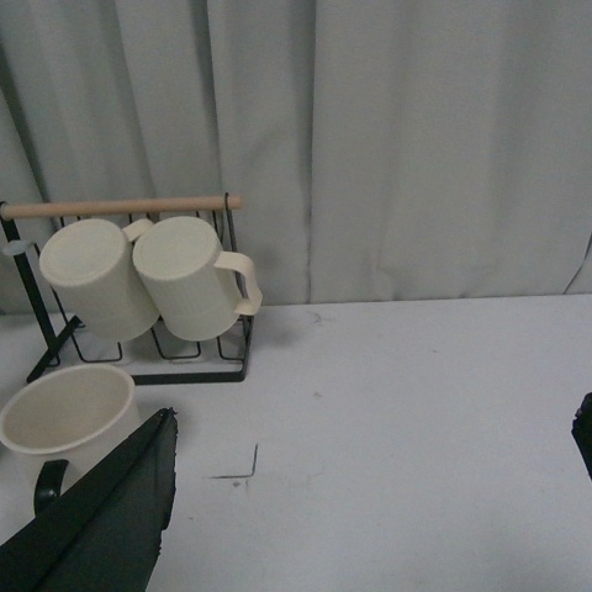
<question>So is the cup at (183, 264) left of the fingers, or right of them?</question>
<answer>left</answer>
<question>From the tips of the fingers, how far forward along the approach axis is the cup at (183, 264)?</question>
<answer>approx. 29.5 cm</answer>
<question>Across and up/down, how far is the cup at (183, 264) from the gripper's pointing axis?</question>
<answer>12.0 cm left; 10.9 cm down</answer>
